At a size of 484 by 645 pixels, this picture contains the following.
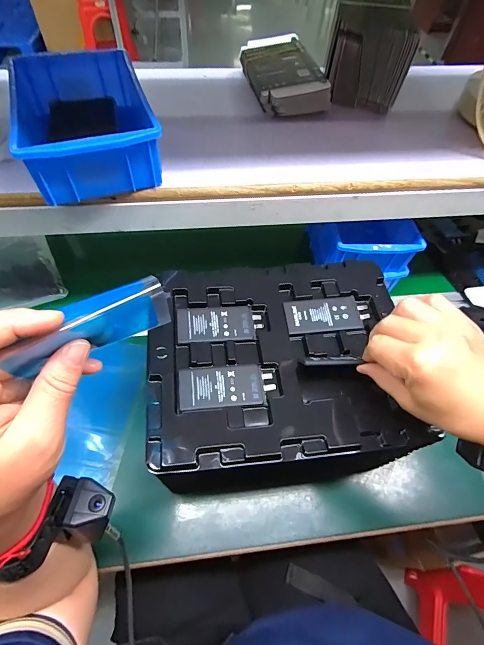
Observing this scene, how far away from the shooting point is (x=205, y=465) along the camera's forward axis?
0.975 ft

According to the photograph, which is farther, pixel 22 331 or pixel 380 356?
pixel 380 356

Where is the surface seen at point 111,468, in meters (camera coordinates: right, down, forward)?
(-0.165, 0.186, 0.424)

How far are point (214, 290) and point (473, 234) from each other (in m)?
0.58

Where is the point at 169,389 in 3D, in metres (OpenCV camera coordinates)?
(-0.069, 0.065, 0.324)

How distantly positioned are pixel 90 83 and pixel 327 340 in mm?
417

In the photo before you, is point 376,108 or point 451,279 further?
point 451,279

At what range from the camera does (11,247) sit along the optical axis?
0.61 meters

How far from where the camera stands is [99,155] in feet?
1.03

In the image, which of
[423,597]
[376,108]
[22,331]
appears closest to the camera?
[22,331]

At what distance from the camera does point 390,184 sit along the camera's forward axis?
0.40 meters

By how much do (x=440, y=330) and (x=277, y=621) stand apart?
1.039 feet

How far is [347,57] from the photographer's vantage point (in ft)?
1.46

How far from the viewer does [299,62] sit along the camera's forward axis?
18.32 inches

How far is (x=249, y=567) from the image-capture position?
52.5cm

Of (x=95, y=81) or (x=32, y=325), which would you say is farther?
(x=95, y=81)

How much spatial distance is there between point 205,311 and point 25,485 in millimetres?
240

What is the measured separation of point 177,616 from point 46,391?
1.488 ft

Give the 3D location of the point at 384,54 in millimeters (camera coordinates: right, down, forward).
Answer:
(177, -334, 431)

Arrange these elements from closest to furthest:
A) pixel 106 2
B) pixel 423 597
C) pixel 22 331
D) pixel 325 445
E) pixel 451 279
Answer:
pixel 22 331 < pixel 325 445 < pixel 451 279 < pixel 423 597 < pixel 106 2

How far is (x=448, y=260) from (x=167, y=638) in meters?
0.74

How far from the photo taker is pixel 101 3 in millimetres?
2024

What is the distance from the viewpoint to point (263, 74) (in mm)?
450
